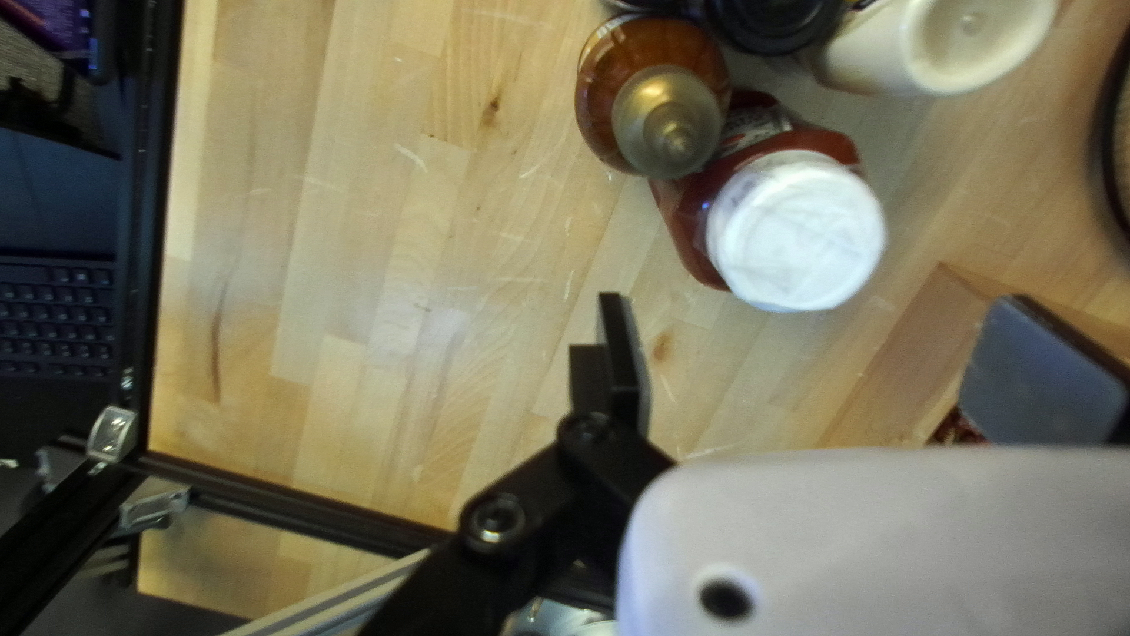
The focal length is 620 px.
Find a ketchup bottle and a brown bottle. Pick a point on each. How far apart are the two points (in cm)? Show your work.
Ketchup bottle: at (774, 215), depth ≈ 19.2 cm
Brown bottle: at (653, 78), depth ≈ 17.9 cm
Offset in the image plane ≈ 5.5 cm
Depth offset = 19.2 - 17.9 = 1.3 cm
Straight-line distance = √(offset in the image plane² + depth offset²) = √(5.5² + 1.3²) = 5.7 cm
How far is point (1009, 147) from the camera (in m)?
0.33
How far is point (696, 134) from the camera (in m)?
0.18
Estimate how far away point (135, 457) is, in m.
0.43
